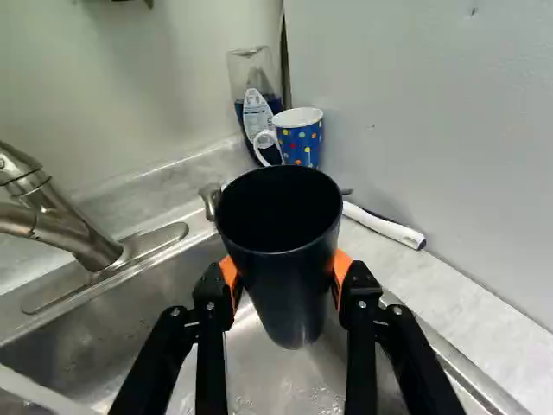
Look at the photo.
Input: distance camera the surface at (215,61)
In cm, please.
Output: 36.1 cm
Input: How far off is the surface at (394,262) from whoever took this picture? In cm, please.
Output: 28.7 cm
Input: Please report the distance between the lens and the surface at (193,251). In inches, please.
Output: 14.0 in
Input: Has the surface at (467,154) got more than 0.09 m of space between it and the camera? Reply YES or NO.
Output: YES
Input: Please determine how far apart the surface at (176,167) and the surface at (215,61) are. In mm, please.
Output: 203 mm
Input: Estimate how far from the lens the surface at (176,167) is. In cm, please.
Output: 39.8 cm
